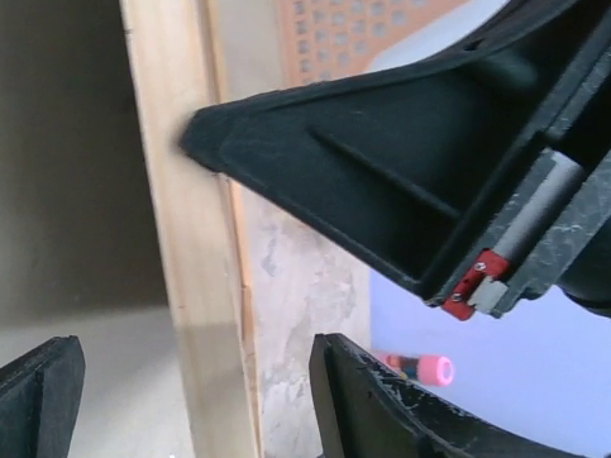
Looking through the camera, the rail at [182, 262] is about 16.3 cm away.
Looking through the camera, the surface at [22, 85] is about 29.7 cm away.
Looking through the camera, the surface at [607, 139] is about 15.7 cm away.
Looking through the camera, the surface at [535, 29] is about 14.7 cm away.
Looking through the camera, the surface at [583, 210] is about 14.4 cm away.
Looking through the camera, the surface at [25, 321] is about 29.3 cm away.
